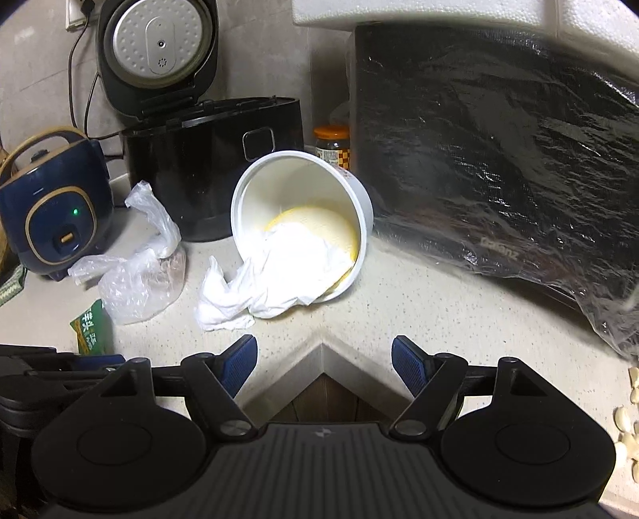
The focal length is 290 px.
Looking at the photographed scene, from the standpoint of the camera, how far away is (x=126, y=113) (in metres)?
0.42

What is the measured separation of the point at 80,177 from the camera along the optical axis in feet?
1.02

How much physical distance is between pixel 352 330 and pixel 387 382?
0.06 metres

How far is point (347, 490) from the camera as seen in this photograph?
0.04 m

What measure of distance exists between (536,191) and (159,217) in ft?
1.31

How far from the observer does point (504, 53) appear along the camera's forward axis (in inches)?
6.01

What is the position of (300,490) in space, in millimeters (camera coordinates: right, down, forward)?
(-4, 37, 40)

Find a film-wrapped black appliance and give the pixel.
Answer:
(499, 160)

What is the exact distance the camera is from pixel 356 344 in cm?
26.0

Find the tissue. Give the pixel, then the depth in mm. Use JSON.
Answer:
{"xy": [260, 292], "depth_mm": 262}

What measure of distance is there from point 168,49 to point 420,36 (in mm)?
497

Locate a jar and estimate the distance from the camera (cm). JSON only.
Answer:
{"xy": [332, 142], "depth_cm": 42.4}

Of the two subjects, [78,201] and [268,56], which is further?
[268,56]

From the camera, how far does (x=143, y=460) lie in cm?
4.1

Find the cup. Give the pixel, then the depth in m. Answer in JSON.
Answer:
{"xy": [304, 192], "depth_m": 0.311}

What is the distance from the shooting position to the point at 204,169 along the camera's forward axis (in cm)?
33.5

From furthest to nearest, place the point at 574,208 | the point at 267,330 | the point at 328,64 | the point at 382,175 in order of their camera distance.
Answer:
the point at 328,64 > the point at 382,175 > the point at 267,330 > the point at 574,208

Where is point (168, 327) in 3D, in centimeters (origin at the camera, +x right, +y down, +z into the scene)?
(-16.1, 6.2, 28.1)

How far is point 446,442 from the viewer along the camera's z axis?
0.164 feet

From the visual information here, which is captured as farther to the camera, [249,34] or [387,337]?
[249,34]

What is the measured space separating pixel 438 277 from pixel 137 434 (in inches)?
12.96
